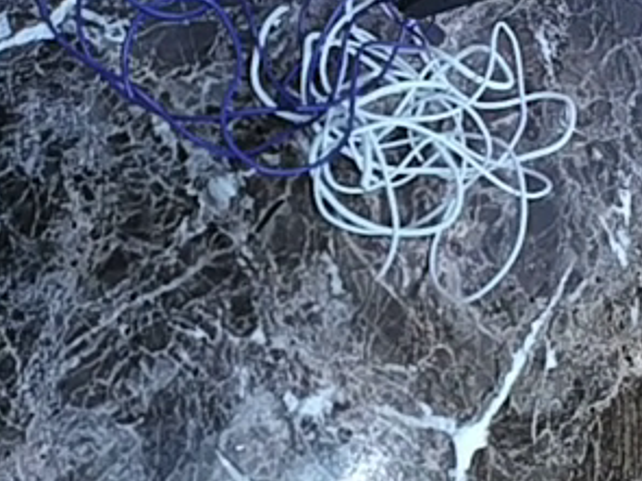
Input: I want the one farther from the camera, the spot at (556, 129) or the spot at (292, 388).
Output: The spot at (556, 129).
Input: From the camera, how far is the spot at (46, 159)?
Output: 22.8 cm.
Input: How far is the spot at (640, 166) to the spot at (292, 388)?
Output: 24.0 cm.
Input: Measure how much further back the spot at (640, 166) is relative to the spot at (81, 408).
Output: 16.5 cm.
Input: What depth would a depth sensor at the camera report for the spot at (575, 425)?
Output: 30.5 cm.
Input: need distance the spot at (556, 129) to the spot at (223, 42)
Output: 17.2 cm.
Input: From the viewpoint of this shot, is the spot at (223, 42) under 47 cm away?
Output: Yes.
